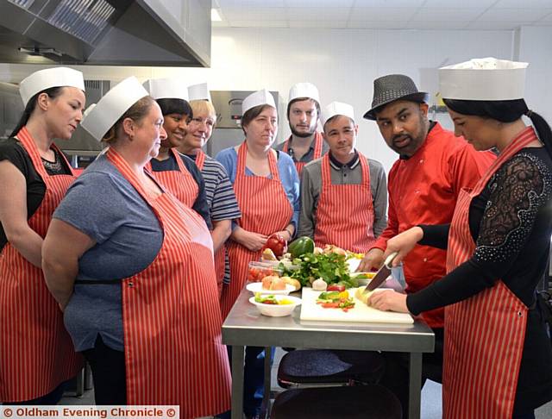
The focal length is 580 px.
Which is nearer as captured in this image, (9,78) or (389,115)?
(389,115)

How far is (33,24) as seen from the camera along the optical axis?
2477mm

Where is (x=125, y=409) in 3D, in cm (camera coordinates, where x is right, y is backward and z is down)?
(-46, -178, 62)

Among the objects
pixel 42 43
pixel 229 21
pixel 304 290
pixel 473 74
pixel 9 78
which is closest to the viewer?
pixel 473 74

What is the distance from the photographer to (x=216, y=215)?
2604 mm

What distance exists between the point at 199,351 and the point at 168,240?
380 mm

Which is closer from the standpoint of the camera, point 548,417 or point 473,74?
point 473,74

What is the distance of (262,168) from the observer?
293cm

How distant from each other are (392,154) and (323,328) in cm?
494

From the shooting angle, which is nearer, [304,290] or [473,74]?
[473,74]

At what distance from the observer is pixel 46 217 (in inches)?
80.3

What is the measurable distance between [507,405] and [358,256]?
1.00 metres

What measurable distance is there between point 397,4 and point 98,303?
14.2 ft

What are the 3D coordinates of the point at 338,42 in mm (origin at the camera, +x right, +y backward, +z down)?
(666, -6164, -1777)

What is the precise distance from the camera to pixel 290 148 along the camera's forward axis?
142 inches

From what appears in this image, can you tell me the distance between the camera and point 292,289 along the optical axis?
1.83 m

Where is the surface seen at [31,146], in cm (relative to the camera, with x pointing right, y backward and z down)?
(-86, -203, -22)

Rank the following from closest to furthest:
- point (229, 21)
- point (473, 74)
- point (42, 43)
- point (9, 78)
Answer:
point (473, 74) → point (42, 43) → point (9, 78) → point (229, 21)

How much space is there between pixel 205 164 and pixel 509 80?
148 cm

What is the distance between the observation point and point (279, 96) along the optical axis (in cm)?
607

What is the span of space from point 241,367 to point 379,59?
17.0 feet

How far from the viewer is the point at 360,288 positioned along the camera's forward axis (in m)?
1.81

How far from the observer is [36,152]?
204 centimetres
